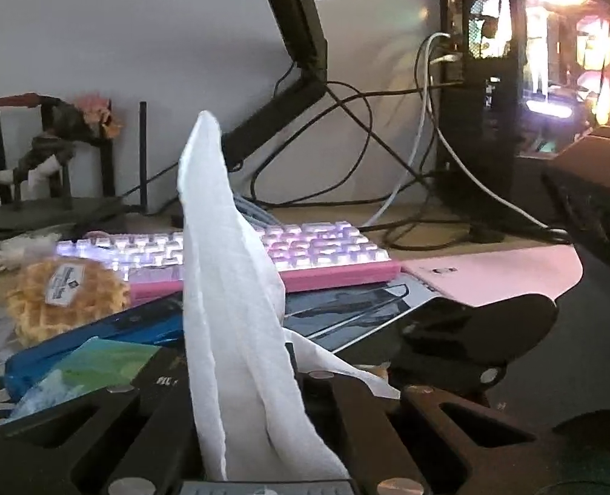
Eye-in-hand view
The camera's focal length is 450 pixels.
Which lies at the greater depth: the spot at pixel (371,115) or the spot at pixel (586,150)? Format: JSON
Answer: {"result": "spot at pixel (371,115)"}
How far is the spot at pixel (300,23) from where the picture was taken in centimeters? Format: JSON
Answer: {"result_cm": 51.2}
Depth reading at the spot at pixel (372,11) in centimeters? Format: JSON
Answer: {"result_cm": 66.6}
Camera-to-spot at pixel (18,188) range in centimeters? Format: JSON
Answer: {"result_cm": 51.0}
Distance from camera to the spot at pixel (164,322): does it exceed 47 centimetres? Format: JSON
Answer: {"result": false}
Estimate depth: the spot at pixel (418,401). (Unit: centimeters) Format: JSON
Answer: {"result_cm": 8.7}
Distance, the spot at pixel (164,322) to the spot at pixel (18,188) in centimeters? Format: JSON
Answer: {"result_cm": 42.6}
